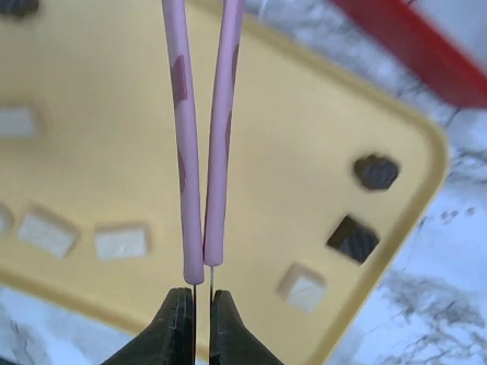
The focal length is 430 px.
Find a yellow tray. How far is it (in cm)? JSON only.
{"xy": [84, 61], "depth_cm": 25.6}
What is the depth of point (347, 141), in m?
0.28
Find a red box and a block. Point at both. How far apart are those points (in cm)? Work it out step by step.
Red box: at (374, 7), depth ≈ 21.6 cm
Block: at (303, 287), depth ≈ 30.1 cm
Difference across the image ≈ 15.3 cm
Depth difference = 30.1 − 21.6 = 8.5 cm
Total distance = √(difference across the image² + depth difference²) = √(15.3² + 8.5²) = 17.5 cm
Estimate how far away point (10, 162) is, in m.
0.27
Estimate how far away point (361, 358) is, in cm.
34.6
